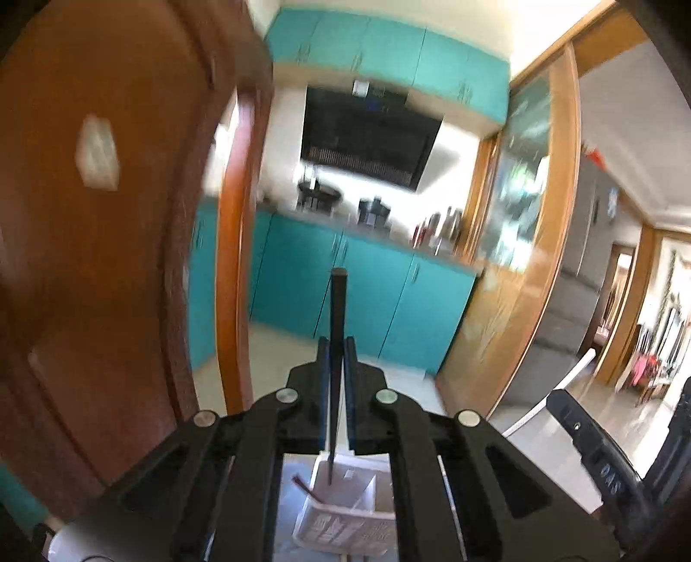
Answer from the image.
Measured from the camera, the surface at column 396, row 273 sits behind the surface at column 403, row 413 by 144cm.
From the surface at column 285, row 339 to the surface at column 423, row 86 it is 191cm.
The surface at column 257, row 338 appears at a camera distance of 155cm.
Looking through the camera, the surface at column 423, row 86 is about 132cm away.
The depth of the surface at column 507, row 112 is 127cm.
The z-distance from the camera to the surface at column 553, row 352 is 130cm.
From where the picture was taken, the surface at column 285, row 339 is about 166cm away.
